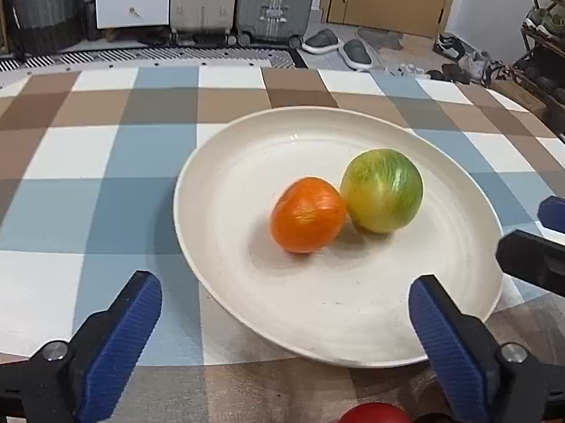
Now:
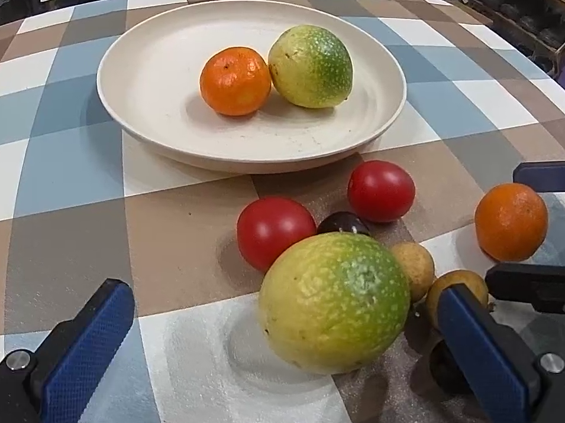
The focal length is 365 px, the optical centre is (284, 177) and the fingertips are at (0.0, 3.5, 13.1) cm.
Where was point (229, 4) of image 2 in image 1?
[309, 112]
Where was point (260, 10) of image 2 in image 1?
[340, 122]
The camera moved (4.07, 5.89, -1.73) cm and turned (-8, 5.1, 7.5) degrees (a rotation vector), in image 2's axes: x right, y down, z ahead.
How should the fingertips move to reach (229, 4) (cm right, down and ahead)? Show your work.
In image 1: (309, 112)
Lens distortion: too large to triangulate
Depth by eye ≈ 28.2 cm
Right of the camera ≈ -4.6 cm
Down from the camera ≈ -14.7 cm
From the fingertips = (right, down, depth) - fingertips = (-4.6, -14.7, 28.2) - (0.0, 3.5, 13.1) = (-4.6, -18.2, 15.1) cm
Between the fingers? no
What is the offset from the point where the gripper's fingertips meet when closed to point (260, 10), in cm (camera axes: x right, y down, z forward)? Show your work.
In image 1: (340, 122)
Lens distortion: too large to triangulate
Depth by eye ≈ 28.8 cm
Right of the camera ≈ -2.0 cm
Down from the camera ≈ -14.2 cm
From the fingertips = (right, down, depth) - fingertips = (-2.0, -14.2, 28.8) - (0.0, 3.5, 13.1) = (-2.0, -17.7, 15.7) cm
Between the fingers? no
